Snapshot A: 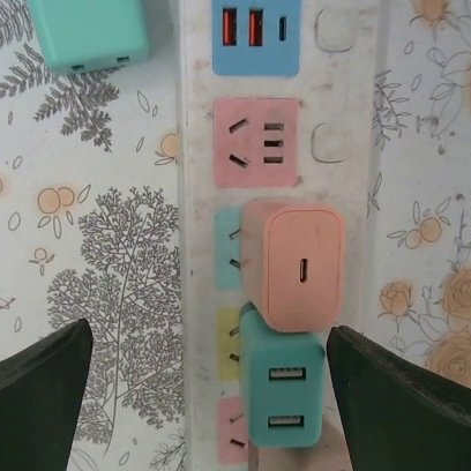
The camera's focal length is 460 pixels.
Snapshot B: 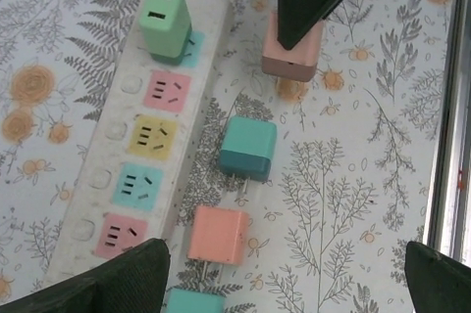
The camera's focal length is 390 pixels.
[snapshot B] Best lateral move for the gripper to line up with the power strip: left.
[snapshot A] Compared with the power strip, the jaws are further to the left in the image.
